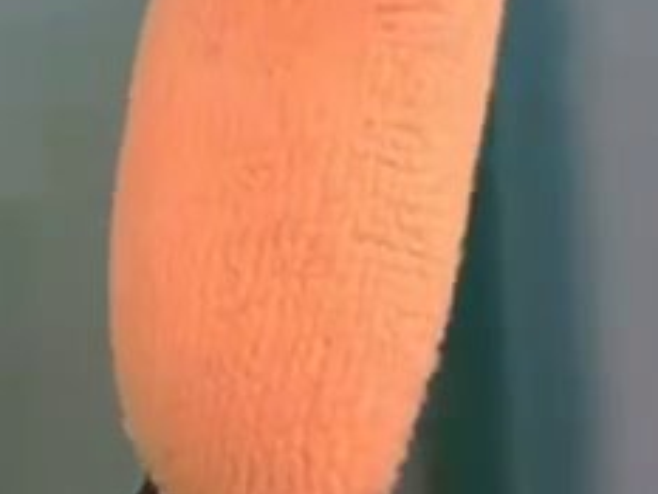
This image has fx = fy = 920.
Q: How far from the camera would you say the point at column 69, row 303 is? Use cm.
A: 13.8cm.
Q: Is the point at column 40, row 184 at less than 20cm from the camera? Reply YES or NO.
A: YES.
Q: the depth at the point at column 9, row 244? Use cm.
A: 13.6cm.
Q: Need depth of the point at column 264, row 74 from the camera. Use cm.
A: 8.8cm.
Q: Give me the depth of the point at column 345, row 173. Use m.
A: 0.087m.
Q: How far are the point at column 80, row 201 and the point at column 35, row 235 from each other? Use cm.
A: 0.9cm.
